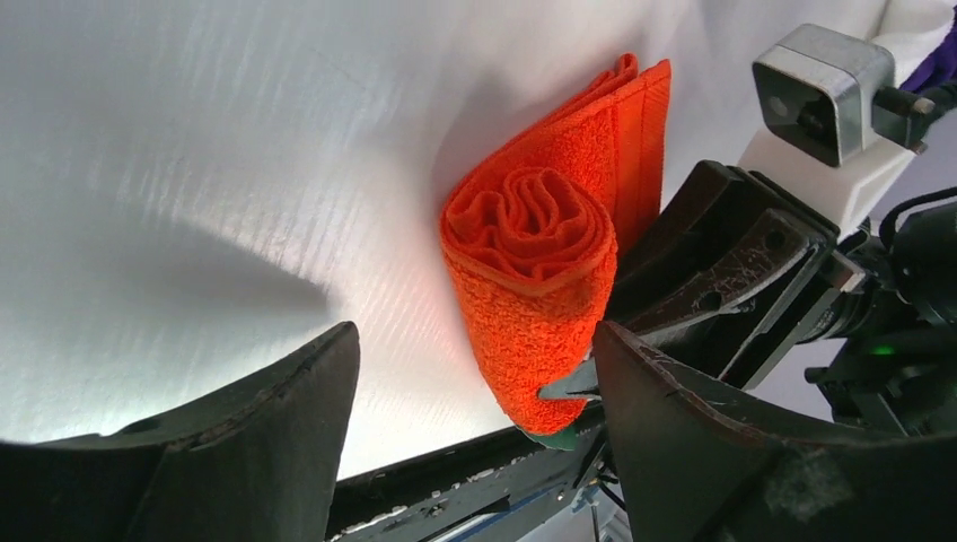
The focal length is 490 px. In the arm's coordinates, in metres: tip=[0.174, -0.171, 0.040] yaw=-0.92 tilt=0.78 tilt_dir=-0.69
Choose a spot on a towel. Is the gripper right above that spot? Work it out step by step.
Towel: pixel (553, 206)
Going straight down, the gripper lands at: (407, 277)
Offset right in the picture: about 0.041 m
Offset up in the picture: about 0.024 m
Picture right, in the arm's axes = (cos(yaw), sin(yaw)) = (cos(-0.92), sin(-0.92)) = (0.606, -0.796)
Picture up, in the arm's axes = (-sin(yaw), cos(yaw)) = (0.796, 0.606)
Move = offset right * picture right + offset up * picture up = 0.041 * (0.606, -0.796) + 0.024 * (0.796, 0.606) = (0.044, -0.018) m
Goal = tip + move = (0.174, -0.171) + (0.044, -0.018) = (0.218, -0.189) m
Distance to move = sqrt(0.044^2 + (-0.018)^2) = 0.048 m
Lined up (within 0.02 m)? 0.048 >= 0.02, so no
